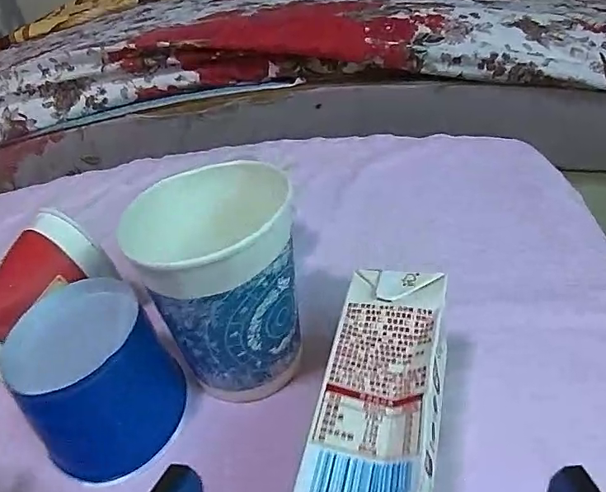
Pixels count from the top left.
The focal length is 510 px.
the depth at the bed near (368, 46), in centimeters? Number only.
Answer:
46.5
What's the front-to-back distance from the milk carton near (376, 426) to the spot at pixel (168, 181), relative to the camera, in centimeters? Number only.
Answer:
7.2
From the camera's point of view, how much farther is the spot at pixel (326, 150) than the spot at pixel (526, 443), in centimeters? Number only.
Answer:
23.7
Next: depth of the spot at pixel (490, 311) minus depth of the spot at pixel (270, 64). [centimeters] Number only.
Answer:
-24.5
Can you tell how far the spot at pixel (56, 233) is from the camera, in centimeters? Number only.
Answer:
24.4
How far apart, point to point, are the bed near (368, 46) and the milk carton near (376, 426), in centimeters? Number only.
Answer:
41.2
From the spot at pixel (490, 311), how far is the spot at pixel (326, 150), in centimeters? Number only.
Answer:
21.8
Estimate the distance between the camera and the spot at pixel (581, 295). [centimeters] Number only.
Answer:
23.8
